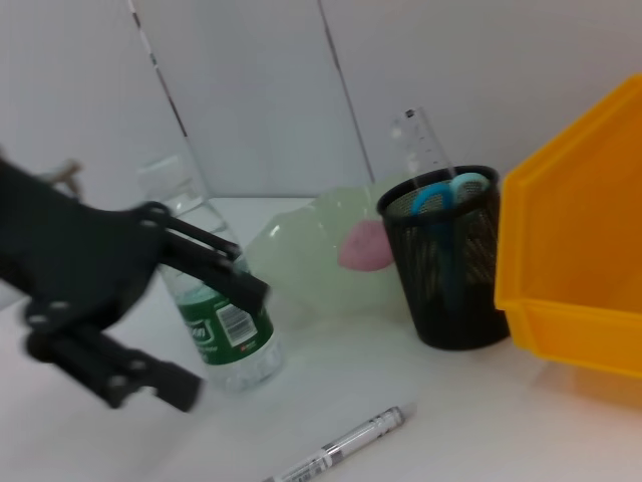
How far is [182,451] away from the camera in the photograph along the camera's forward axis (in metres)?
0.412

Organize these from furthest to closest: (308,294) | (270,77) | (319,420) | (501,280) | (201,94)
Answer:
(201,94) > (270,77) > (308,294) > (319,420) > (501,280)

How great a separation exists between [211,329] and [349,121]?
391 mm

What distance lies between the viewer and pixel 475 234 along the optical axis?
37.9cm

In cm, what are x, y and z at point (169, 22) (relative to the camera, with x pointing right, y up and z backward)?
(-23.0, 31.9, -88.9)

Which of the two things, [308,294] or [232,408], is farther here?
[308,294]

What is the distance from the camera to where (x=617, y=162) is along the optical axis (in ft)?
1.316

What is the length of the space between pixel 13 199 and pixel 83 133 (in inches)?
26.28

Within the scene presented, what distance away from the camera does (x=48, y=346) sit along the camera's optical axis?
284 millimetres

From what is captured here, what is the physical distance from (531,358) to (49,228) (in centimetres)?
28.5

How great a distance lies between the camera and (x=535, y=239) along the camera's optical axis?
341mm

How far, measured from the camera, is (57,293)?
0.932 feet

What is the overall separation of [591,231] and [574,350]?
9.8cm

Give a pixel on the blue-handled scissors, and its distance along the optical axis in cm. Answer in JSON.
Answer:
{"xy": [441, 192], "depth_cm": 37.4}

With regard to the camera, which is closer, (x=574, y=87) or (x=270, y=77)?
(x=574, y=87)

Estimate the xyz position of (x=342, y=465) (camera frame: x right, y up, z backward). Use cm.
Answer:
(0.9, -12.7, -34.9)

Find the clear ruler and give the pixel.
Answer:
[427, 140]

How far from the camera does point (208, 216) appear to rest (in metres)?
0.426

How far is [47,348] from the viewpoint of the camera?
28.5cm
